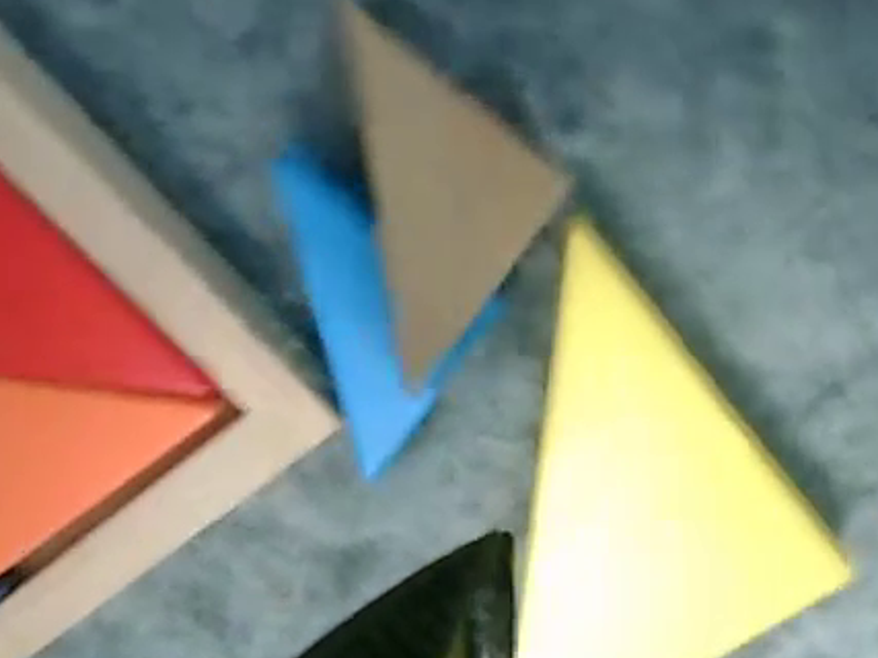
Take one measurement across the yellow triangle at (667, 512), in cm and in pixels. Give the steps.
Real size ≈ 4.5 cm
Edge pixels: (535, 495), (827, 534)
Apparent size = √((827 - 535)² + (534 - 495)²) = 295 px
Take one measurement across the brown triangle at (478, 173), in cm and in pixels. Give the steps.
Real size ≈ 2.2 cm
Edge pixels: (373, 191), (548, 162)
Apparent size = √((548 - 373)² + (191 - 162)²) = 177 px
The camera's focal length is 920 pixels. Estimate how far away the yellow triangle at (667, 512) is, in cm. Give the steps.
Depth = focal length × real size / apparent size = 920 × 4.5 / 295 = 14.0 cm
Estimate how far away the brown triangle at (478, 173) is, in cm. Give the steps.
Depth = focal length × real size / apparent size = 920 × 2.2 / 177 = 11.4 cm
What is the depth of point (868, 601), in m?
0.152
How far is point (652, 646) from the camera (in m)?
0.147
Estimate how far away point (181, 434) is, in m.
0.131
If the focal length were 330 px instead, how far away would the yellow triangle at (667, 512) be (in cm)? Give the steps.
Depth = focal length × real size / apparent size = 330 × 4.5 / 295 = 5.0 cm
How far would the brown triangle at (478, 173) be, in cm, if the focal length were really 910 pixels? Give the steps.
Depth = focal length × real size / apparent size = 910 × 2.2 / 177 = 11.3 cm
